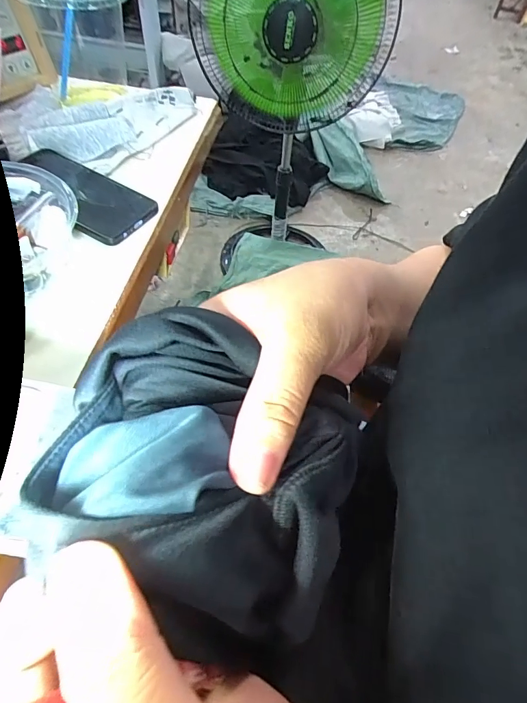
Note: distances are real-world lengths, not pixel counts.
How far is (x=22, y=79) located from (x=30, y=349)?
16.64 inches

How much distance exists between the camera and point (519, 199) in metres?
0.181

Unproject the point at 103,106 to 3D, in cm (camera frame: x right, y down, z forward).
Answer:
(-19.3, -29.5, 49.7)

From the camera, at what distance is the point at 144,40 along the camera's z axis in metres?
1.973

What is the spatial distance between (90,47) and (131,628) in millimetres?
2489

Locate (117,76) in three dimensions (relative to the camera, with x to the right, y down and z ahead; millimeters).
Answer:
(-752, -1415, 2123)

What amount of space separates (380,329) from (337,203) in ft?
5.498

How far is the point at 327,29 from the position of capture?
0.836 m

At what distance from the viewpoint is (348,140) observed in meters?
1.846

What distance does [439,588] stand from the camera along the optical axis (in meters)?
0.149

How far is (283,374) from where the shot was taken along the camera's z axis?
156 mm

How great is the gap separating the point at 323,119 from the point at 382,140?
4.348 ft

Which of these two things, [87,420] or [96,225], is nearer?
[87,420]

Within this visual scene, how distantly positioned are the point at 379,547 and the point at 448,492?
9.4 cm

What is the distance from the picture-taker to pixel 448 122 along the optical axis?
91.47 inches

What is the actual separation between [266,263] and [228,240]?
0.944ft

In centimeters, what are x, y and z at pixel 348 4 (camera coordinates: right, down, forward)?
(16.7, -68.1, 81.1)

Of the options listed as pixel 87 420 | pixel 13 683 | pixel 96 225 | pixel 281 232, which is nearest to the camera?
pixel 13 683

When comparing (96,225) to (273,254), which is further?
(273,254)

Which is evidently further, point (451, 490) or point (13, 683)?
point (451, 490)

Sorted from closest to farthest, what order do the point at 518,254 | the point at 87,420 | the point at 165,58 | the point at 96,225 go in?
the point at 87,420 < the point at 518,254 < the point at 96,225 < the point at 165,58

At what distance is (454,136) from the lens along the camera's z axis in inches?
88.40

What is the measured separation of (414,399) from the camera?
19.2 centimetres
